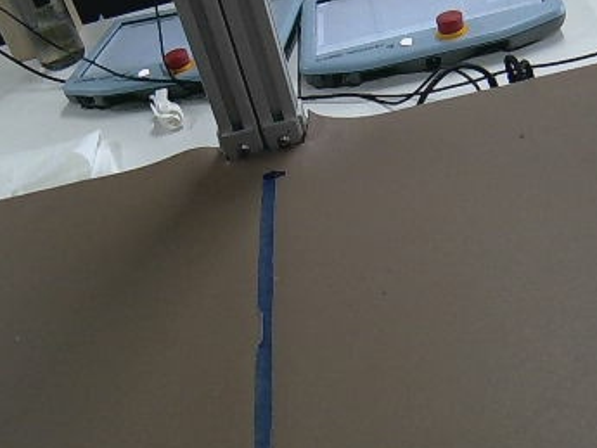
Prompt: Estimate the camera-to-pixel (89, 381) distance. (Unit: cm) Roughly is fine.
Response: About 48 centimeters from the camera.

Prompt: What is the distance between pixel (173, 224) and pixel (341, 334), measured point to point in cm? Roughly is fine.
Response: Just about 19 centimeters.

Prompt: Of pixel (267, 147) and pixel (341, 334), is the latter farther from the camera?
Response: No

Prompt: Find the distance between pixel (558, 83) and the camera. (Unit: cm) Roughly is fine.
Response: The depth is 61 centimeters.

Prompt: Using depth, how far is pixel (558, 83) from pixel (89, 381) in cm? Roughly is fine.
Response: Straight line: 40 centimeters.

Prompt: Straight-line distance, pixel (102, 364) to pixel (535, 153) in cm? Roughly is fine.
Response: That's roughly 32 centimeters.

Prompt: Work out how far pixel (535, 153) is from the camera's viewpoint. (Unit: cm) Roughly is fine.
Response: 55 centimeters.

